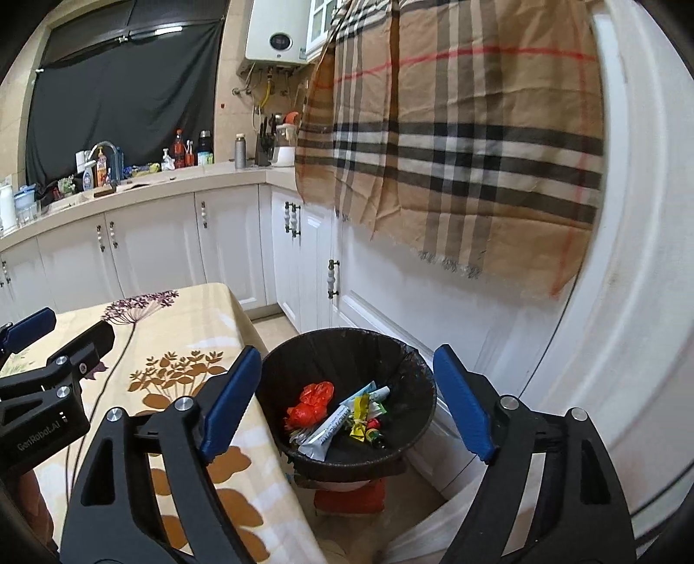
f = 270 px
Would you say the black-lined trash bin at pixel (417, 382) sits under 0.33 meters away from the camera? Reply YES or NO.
NO.

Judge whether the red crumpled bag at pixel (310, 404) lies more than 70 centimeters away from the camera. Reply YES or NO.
NO.

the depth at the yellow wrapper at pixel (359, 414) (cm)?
The camera is 41.4 centimeters from the yellow wrapper at pixel (359, 414).

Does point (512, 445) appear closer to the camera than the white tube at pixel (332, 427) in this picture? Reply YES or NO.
YES.

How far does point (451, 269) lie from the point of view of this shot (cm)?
I'd estimate 37.8 centimeters.

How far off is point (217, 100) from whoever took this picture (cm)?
Roughly 125.6 centimeters from the viewpoint.

